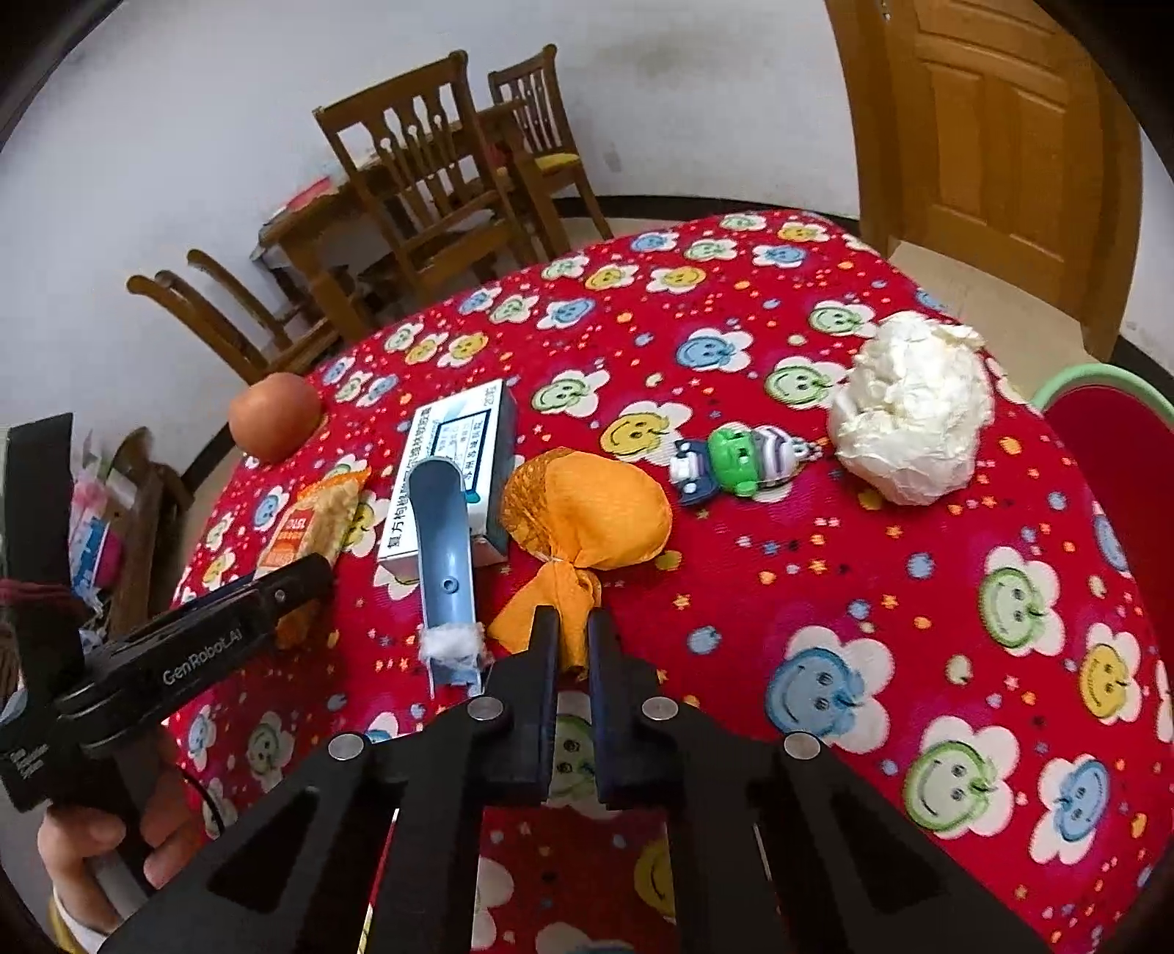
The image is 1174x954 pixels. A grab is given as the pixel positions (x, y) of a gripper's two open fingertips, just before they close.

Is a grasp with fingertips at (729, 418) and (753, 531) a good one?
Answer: Yes

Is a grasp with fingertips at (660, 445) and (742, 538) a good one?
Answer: No

